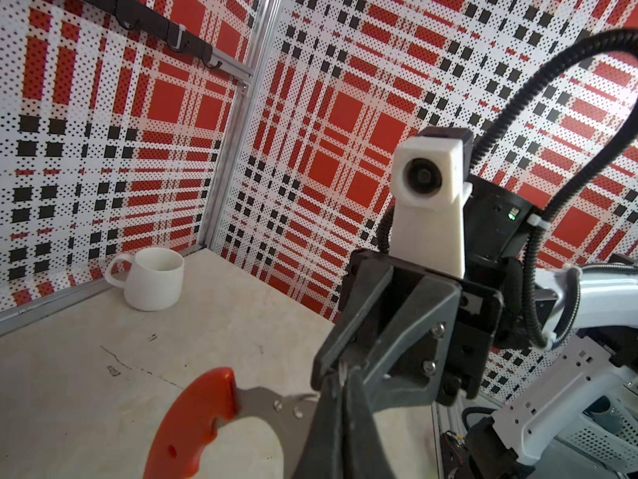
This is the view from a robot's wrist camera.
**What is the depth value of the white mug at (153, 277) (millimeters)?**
521 millimeters

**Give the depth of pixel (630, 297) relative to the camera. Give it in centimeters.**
28.2 centimeters

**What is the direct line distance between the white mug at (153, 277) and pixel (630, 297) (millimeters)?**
703 millimeters

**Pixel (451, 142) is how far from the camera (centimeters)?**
13.2 centimeters

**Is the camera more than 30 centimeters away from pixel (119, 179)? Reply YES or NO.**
YES

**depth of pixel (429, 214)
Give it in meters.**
0.157 meters

